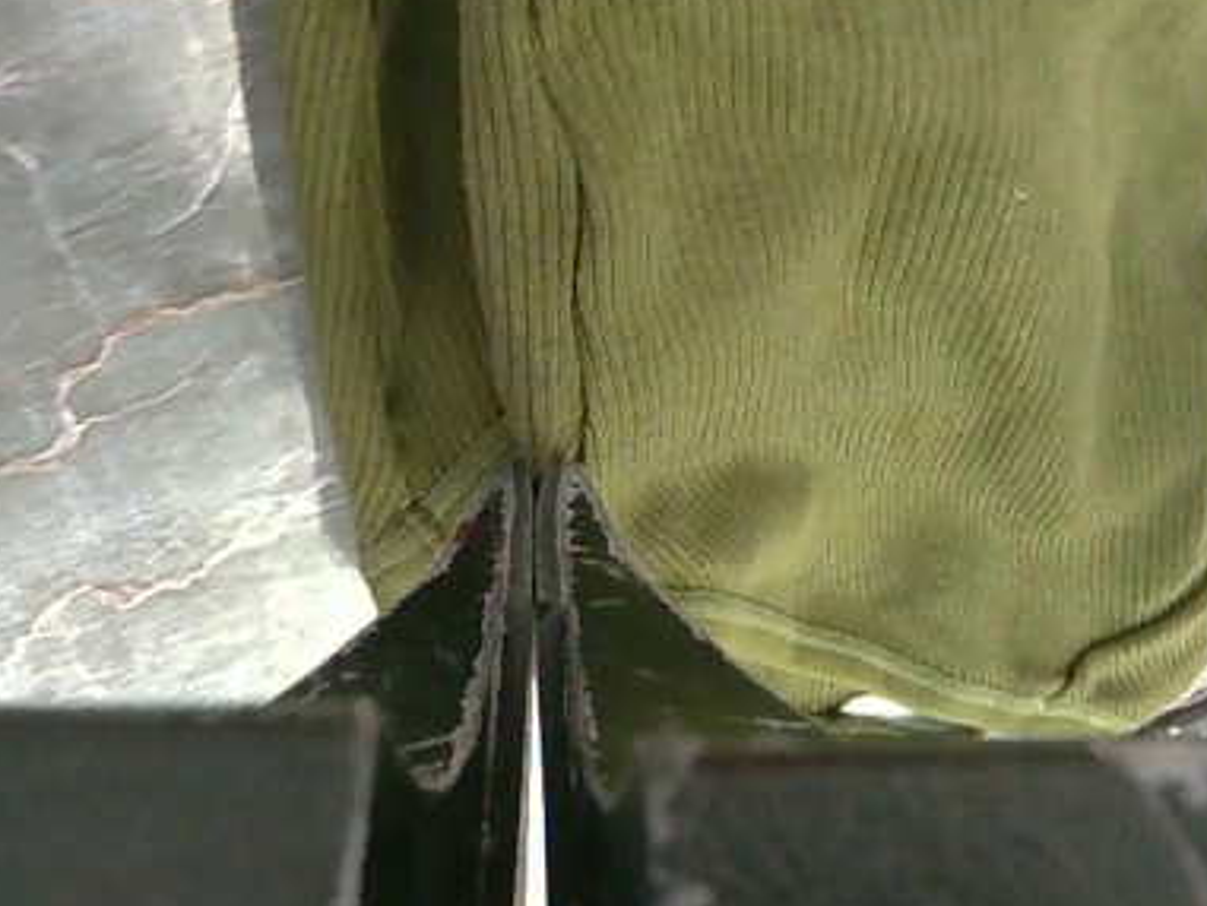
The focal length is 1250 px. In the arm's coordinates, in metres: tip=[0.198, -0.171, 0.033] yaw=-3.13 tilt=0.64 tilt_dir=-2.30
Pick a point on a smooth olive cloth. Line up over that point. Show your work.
Smooth olive cloth: pixel (761, 128)
Going straight down, the gripper lands at: (492, 450)
Offset right in the picture ≈ 0.038 m
Offset up in the picture ≈ 0.038 m
Picture right, in the arm's axes = (cos(yaw), sin(yaw)) = (cos(-3.13), sin(-3.13)) = (-1.000, -0.012)
Picture up, in the arm's axes = (-sin(yaw), cos(yaw)) = (0.012, -1.000)
Move = offset right * picture right + offset up * picture up = 0.038 * (-1.000, -0.012) + 0.038 * (0.012, -1.000) = (-0.038, -0.038) m
Goal = tip + move = (0.198, -0.171) + (-0.038, -0.038) = (0.160, -0.209) m
Length of the move = sqrt((-0.038)^2 + (-0.038)^2) = 0.054 m
Lined up before the move (within 0.02 m)? 0.054 >= 0.02, so no
